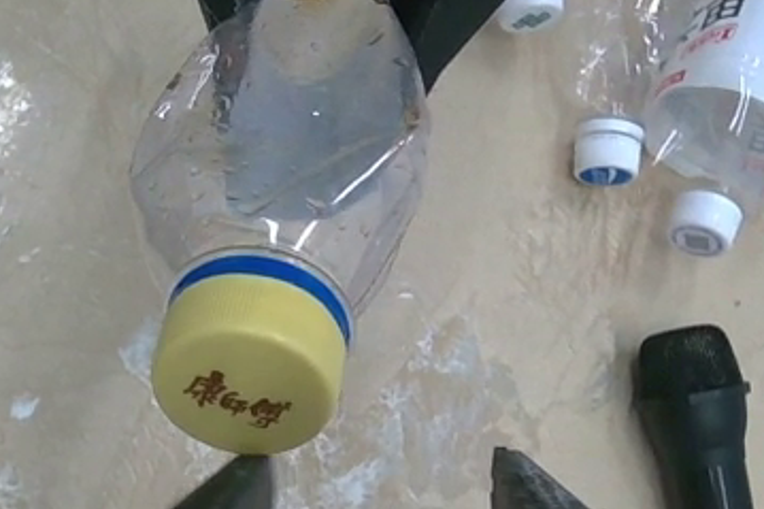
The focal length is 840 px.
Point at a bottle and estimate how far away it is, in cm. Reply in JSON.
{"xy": [281, 143], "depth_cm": 14.8}
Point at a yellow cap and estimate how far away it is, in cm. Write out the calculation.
Location: (250, 360)
Edges: (155, 348), (342, 379)
Apparent size = √((342 − 155)² + (379 − 348)²) = 190 px
Real size ≈ 2.8 cm
Depth = focal length × real size ÷ apparent size = 840 × 2.8 ÷ 190 = 12.4 cm
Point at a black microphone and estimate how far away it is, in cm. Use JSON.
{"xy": [690, 382], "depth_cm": 36.8}
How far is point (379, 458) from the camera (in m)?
0.35
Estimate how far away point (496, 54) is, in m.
0.41
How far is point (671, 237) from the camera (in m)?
0.39
